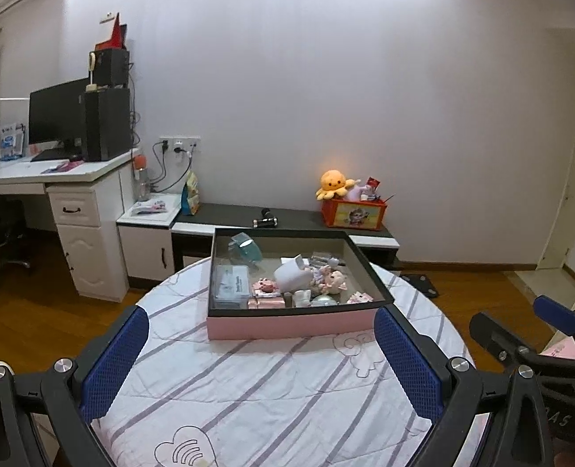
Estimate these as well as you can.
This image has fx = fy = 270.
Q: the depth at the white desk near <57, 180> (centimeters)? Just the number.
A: 88.8
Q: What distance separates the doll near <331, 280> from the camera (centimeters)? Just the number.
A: 45.9
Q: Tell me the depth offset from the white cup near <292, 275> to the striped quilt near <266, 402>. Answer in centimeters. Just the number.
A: -13.5
